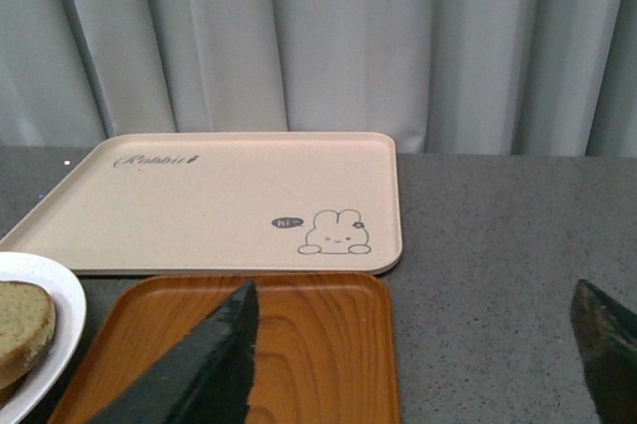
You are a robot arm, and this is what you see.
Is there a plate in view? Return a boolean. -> True
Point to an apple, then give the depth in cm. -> Not visible.
